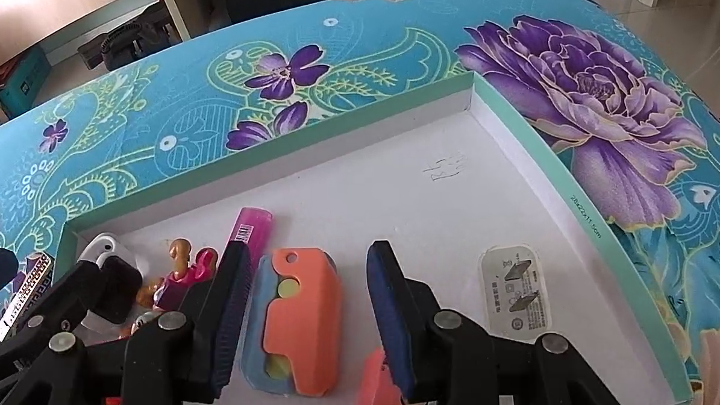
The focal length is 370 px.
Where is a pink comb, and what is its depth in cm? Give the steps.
Location: (250, 231)
Opposite edges: (232, 228), (267, 244)
Size in the image = √((267 - 232)² + (244 - 228)²) = 38 px
Real size ≈ 2.1 cm
Depth = focal length · real size / size in the image = 370 · 2.1 / 38 = 20.4 cm
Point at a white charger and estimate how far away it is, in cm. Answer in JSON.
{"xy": [516, 294], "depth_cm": 11.3}
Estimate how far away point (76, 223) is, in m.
0.21
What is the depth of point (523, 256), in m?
0.12
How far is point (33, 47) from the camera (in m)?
1.34
